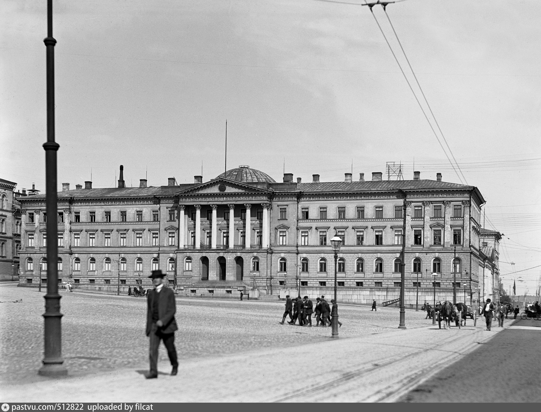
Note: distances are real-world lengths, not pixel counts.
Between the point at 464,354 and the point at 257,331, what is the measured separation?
1065cm

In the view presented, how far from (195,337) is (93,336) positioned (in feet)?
11.2

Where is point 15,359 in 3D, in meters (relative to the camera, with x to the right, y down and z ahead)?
(-5.63, 3.40, 15.73)

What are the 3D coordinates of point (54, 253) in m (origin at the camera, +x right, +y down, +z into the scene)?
(-3.98, 0.87, 13.12)

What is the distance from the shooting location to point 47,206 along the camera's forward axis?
12.9 metres

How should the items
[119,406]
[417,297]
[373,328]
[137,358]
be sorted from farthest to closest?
[417,297], [373,328], [137,358], [119,406]

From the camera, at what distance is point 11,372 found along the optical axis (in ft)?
44.5

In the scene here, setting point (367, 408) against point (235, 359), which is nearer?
point (367, 408)

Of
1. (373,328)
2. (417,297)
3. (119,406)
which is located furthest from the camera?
(417,297)

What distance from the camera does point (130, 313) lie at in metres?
40.2

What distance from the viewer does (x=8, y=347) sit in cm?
1847

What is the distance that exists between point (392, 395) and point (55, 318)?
6.03 metres

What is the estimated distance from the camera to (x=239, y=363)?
15.8 metres

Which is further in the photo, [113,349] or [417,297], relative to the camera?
[417,297]

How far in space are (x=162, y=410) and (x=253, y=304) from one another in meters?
57.3

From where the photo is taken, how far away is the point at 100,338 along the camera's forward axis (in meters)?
22.1

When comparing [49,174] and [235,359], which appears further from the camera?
[235,359]

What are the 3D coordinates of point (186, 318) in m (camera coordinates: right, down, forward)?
(-4.30, 5.79, 36.59)

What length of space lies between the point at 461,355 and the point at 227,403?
11.8m

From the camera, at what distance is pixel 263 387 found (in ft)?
39.5

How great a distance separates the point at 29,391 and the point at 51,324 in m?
1.73

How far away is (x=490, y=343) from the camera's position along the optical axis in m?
26.4

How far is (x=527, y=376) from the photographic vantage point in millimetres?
15055
